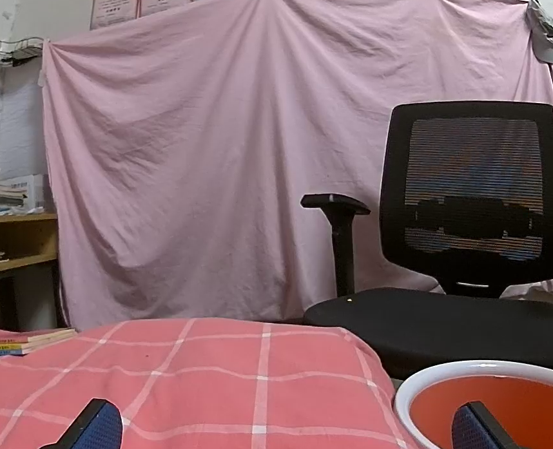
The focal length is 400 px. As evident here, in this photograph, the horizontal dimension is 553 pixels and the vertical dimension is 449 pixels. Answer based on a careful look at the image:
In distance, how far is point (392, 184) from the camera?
95.4cm

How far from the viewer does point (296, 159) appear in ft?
3.881

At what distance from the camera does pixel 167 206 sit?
47.92 inches

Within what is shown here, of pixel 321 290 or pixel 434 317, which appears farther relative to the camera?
pixel 321 290

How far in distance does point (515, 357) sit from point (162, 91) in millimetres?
1209

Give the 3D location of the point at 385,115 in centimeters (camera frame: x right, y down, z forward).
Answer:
(33.8, -35.3, 119.4)

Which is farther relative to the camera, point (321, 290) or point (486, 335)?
point (321, 290)

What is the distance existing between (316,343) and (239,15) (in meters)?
1.171

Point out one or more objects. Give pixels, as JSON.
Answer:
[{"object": "round red plastic bucket", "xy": [510, 424]}]

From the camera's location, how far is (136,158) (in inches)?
48.28

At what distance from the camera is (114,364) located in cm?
37.1

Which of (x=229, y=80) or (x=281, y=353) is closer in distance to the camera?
(x=281, y=353)

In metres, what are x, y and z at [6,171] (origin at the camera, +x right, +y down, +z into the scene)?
(-1.012, -0.243, 1.241)

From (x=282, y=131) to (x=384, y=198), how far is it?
1.308 ft

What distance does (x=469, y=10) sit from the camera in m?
1.181

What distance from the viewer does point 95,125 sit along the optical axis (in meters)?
1.212

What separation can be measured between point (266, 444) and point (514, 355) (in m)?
0.402

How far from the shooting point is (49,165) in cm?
117.1
